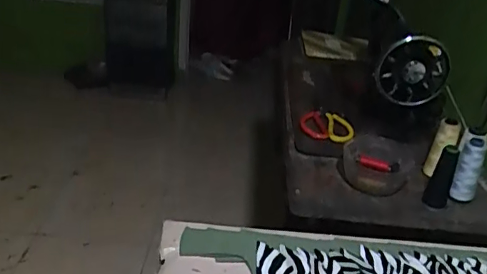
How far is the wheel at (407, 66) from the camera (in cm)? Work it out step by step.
Opposite edges: (374, 71), (449, 70)
True size ≈ 14.3 cm
Size in the image = √((449 − 374)² + (71 − 70)²) = 75 px
Focal length ≈ 510 px
Distance = focal length × true size ÷ size in the image = 510 × 14.3 ÷ 75 = 97.2 cm
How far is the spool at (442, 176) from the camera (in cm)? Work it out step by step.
Opposite edges: (450, 145), (432, 207)
True size ≈ 10.9 cm
Size in the image = √((450 − 432)² + (207 − 145)²) = 65 px
Distance = focal length × true size ÷ size in the image = 510 × 10.9 ÷ 65 = 85.5 cm
